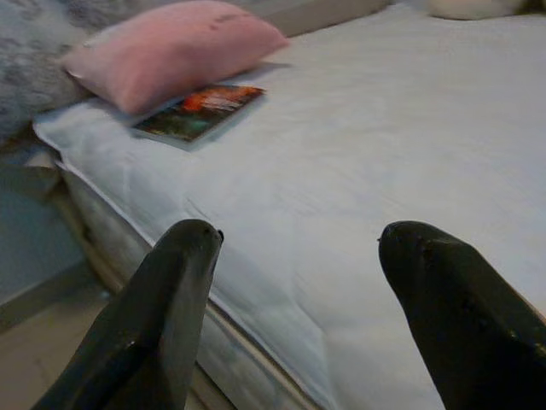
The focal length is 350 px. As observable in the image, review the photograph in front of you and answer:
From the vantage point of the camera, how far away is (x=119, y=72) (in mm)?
553

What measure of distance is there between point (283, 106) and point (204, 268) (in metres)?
0.52

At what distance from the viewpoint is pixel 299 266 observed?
1.005 ft

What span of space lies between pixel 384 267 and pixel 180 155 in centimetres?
42.7

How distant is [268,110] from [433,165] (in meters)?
0.28

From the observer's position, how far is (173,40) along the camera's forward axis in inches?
22.99

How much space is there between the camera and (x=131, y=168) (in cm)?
50.7

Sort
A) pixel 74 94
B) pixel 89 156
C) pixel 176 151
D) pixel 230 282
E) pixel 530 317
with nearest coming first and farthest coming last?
pixel 530 317 → pixel 230 282 → pixel 176 151 → pixel 89 156 → pixel 74 94

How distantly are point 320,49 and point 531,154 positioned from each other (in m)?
0.61

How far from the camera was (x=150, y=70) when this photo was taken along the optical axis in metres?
0.57

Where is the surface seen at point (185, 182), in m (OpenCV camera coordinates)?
(-0.112, -0.025, 0.440)

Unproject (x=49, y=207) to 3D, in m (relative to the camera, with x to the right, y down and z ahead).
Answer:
(-0.610, 0.012, 0.942)

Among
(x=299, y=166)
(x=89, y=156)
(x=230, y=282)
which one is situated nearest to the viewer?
(x=230, y=282)

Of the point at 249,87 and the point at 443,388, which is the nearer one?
the point at 443,388

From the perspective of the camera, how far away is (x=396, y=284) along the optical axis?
96mm

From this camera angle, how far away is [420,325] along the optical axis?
8.4 cm

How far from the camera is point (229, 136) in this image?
1.670 ft

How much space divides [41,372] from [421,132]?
101.3cm

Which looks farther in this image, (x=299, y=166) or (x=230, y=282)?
(x=299, y=166)

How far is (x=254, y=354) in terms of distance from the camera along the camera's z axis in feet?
1.02

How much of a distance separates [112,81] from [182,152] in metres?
0.19

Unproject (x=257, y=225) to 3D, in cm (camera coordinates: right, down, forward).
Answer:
(-1.7, 2.4, 35.3)

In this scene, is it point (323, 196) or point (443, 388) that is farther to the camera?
point (323, 196)
